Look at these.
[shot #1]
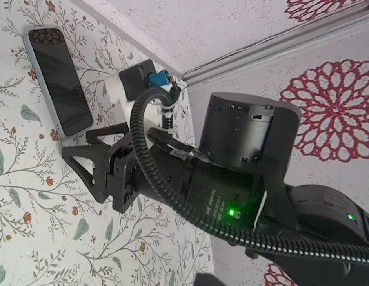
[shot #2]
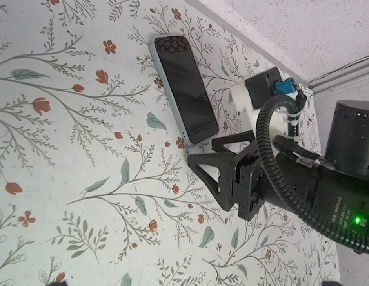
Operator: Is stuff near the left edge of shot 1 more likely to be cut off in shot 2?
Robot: No
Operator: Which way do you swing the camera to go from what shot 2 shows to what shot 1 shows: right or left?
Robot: Right
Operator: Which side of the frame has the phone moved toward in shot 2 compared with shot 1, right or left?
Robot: Right
